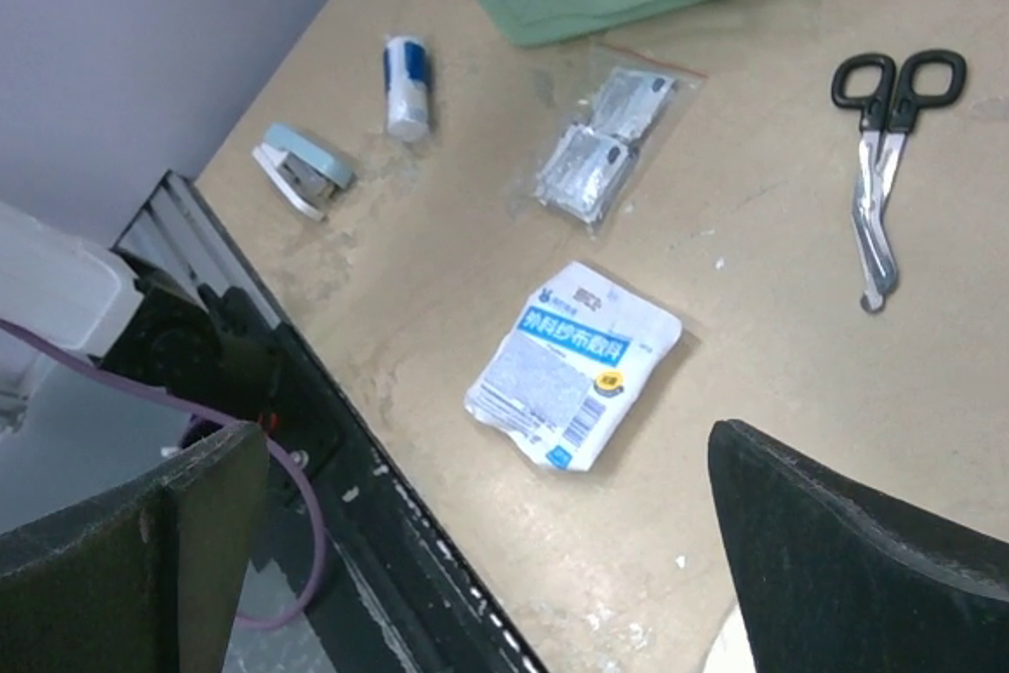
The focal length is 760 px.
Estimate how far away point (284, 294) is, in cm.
61.8
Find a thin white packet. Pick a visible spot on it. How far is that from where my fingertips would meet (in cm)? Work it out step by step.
Where the fingertips would meet: pixel (485, 433), depth ≈ 15.0 cm
Thin white packet: pixel (554, 392), depth ≈ 44.2 cm
Ahead = object depth − fingertip depth = 44.2 − 15.0 = 29.2 cm
Right of the fingertips ≈ 3.6 cm
Down from the fingertips ≈ 0.5 cm
Distance = √(ahead² + right² + down²) = √(29.2² + 3.6² + 0.5²) = 29.4 cm
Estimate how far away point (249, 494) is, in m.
0.14
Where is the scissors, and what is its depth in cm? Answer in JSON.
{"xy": [893, 105], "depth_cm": 39.5}
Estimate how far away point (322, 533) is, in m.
0.49
